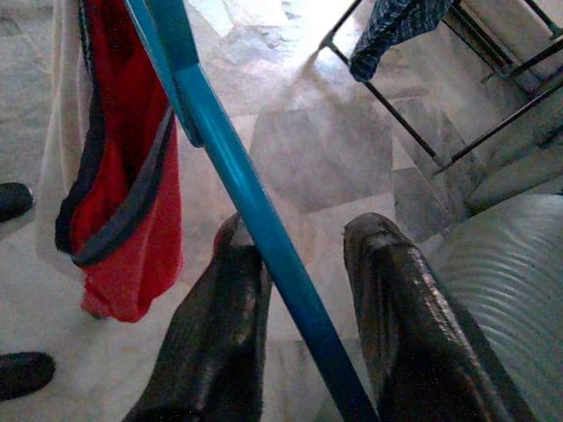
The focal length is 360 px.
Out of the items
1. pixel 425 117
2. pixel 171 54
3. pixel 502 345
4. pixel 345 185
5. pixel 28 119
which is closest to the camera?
pixel 171 54

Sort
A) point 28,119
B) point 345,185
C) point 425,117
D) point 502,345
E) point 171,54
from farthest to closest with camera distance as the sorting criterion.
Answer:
1. point 425,117
2. point 345,185
3. point 28,119
4. point 502,345
5. point 171,54

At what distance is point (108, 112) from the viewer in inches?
6.85

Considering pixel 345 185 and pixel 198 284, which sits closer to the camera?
pixel 198 284

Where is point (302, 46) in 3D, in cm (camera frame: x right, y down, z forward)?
(6.5, -47.2, 102.5)

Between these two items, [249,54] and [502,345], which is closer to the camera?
[502,345]

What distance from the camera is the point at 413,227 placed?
946mm

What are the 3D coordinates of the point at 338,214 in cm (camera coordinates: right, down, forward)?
(14.5, 1.3, 88.0)

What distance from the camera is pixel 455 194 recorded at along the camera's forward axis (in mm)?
1044

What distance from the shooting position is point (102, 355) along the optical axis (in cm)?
59.4

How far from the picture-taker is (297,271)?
0.073 m

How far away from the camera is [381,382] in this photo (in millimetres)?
70

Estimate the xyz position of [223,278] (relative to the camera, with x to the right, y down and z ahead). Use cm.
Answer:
(-1.0, 1.3, 6.7)

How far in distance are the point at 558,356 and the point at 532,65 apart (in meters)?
1.248

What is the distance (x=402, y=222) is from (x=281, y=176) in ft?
1.153

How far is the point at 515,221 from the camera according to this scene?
0.593m

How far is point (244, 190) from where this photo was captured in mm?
70

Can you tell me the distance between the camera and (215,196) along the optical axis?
0.776 meters

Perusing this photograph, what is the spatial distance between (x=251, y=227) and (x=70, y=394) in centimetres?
65.6

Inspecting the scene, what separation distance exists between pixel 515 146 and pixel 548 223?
537 mm

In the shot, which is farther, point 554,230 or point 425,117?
point 425,117

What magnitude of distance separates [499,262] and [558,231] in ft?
0.379
